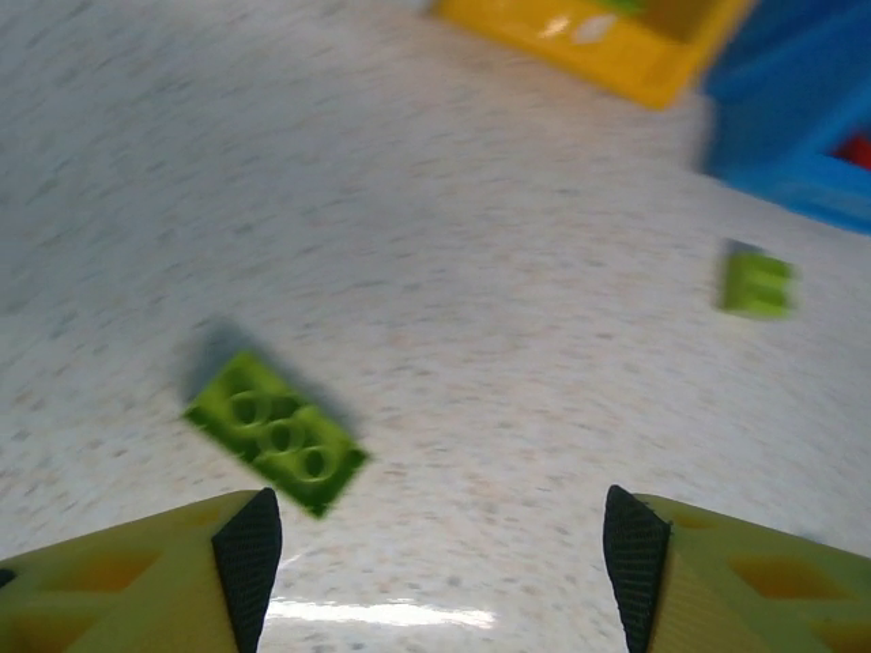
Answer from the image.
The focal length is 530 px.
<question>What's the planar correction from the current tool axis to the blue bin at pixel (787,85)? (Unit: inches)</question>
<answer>right by 6.5in, up by 2.4in</answer>
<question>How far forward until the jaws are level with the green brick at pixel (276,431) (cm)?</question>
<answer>8.4cm</answer>
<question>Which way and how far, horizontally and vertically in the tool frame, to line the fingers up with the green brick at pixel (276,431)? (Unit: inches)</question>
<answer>left by 2.4in, down by 1.9in</answer>
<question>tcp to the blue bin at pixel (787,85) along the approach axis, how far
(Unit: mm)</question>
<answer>213mm</answer>
